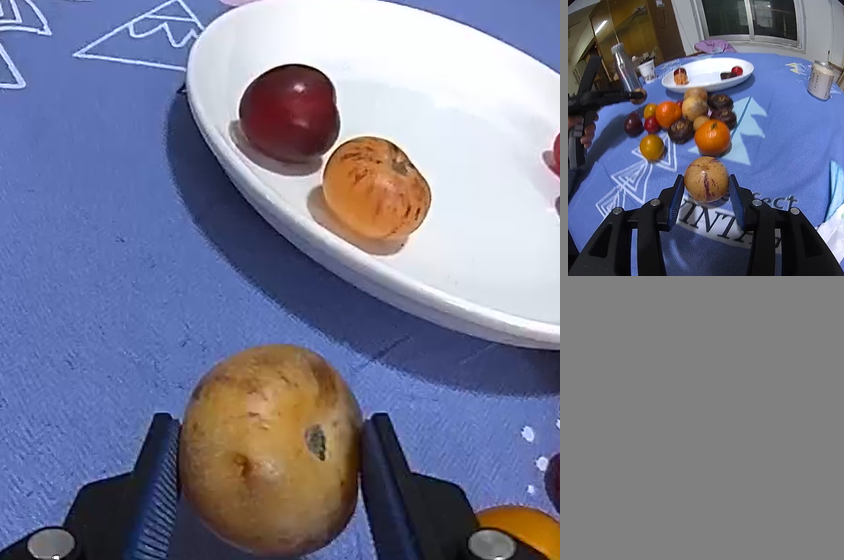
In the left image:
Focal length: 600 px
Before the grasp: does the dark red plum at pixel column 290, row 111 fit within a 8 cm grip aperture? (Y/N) Y
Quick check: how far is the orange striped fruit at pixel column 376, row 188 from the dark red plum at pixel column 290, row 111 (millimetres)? They're about 47 mm apart.
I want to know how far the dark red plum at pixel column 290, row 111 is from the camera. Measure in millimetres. Its depth is about 223 mm.
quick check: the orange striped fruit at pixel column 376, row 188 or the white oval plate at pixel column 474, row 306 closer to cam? The white oval plate, it seems.
